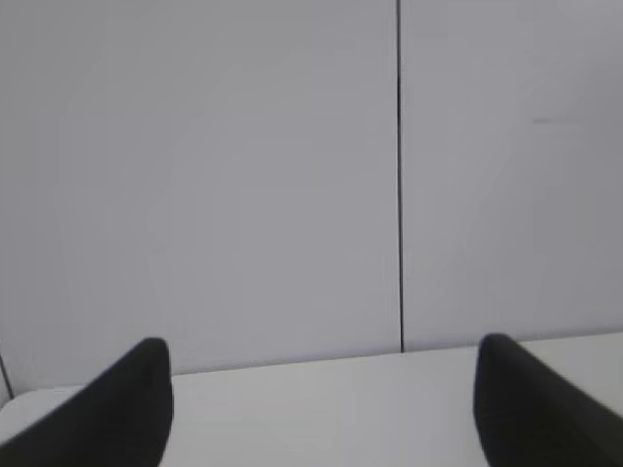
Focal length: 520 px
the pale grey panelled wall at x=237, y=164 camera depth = 47.4 centimeters
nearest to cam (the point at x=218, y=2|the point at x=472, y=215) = the point at x=218, y=2
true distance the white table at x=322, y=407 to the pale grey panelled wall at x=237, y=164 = 23.5 centimeters
